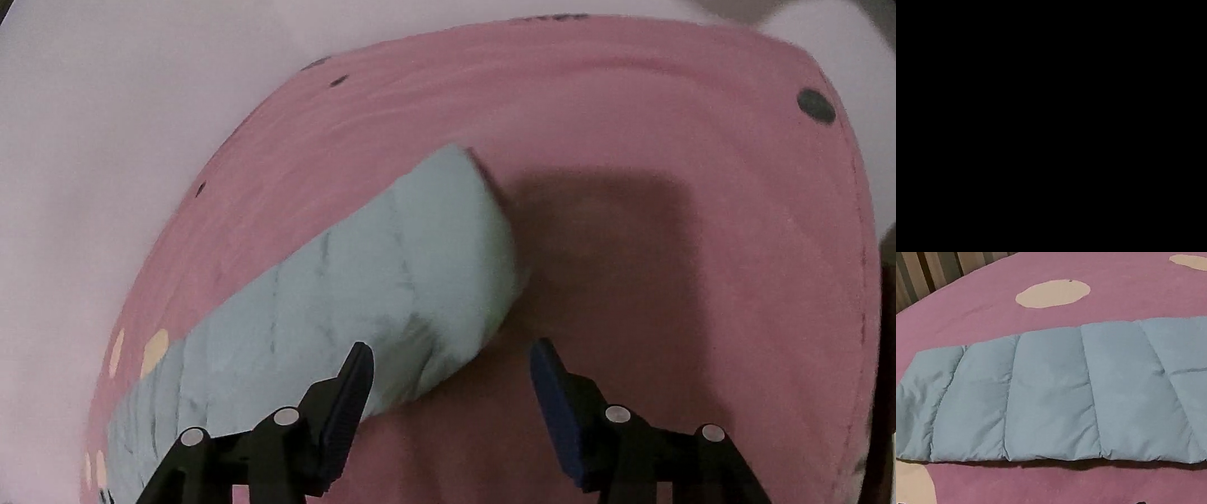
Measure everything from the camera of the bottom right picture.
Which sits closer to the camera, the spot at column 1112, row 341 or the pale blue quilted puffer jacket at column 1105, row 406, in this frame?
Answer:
the pale blue quilted puffer jacket at column 1105, row 406
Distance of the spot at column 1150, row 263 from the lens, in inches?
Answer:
around 15.2 in
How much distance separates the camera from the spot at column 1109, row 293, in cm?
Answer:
around 29.9 cm
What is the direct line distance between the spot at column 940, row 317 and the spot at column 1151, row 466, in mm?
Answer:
around 350 mm
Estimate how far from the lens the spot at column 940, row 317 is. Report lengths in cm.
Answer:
around 35.8 cm
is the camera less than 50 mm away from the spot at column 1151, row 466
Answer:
no
